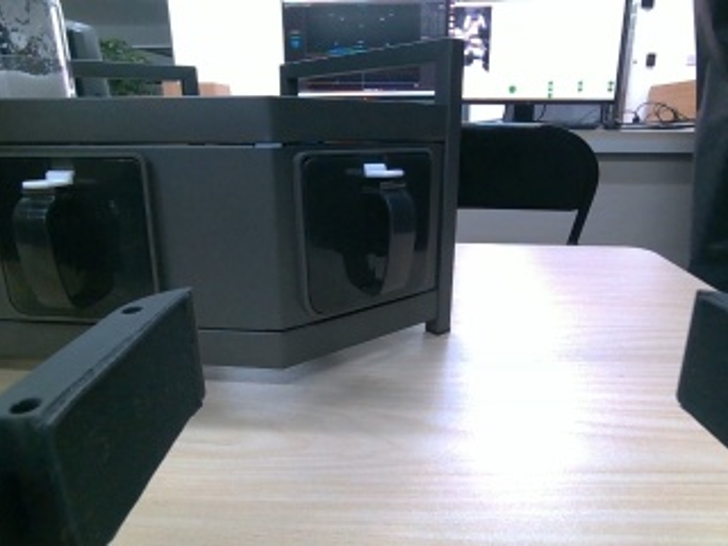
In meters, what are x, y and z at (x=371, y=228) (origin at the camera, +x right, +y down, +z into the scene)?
(0.004, -0.019, 0.215)

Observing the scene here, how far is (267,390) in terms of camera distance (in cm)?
22.3

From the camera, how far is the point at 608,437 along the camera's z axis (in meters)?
0.182

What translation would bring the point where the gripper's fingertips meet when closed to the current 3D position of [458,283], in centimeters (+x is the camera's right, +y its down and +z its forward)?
(5.7, 0.1, 26.8)

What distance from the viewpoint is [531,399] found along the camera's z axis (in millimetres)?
210

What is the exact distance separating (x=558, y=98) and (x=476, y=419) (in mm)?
1783

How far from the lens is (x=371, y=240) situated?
0.714 feet

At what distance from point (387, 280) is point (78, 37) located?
7.558 feet

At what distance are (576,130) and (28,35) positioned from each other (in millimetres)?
1556

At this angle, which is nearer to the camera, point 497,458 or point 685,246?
point 497,458

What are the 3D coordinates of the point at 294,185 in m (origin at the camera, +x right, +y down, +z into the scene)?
(-0.027, -0.035, 0.198)

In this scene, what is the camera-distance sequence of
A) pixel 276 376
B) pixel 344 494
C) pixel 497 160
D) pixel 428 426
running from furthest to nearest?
pixel 497 160, pixel 276 376, pixel 428 426, pixel 344 494

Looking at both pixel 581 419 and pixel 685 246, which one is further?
pixel 685 246

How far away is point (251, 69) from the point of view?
12.200 feet

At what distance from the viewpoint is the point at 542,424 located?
19.2 centimetres

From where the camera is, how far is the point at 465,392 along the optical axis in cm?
21.6

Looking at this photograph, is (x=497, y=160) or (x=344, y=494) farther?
(x=497, y=160)

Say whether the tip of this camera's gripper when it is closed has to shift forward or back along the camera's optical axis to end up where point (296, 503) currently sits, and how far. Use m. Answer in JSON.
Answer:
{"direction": "forward", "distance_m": 0.043}

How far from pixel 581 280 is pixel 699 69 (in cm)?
123.5

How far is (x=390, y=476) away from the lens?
16.5 centimetres

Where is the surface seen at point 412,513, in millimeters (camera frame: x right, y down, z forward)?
(15, 73, 149)

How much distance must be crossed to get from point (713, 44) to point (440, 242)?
1318mm

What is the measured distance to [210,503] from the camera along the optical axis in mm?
155

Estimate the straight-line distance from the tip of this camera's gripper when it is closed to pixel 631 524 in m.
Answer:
0.098

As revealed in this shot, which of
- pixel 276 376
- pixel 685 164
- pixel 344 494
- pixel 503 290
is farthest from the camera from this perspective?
pixel 685 164

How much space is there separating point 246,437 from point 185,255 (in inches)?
3.09

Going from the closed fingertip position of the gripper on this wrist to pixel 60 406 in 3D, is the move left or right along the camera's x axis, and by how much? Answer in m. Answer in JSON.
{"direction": "left", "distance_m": 0.051}
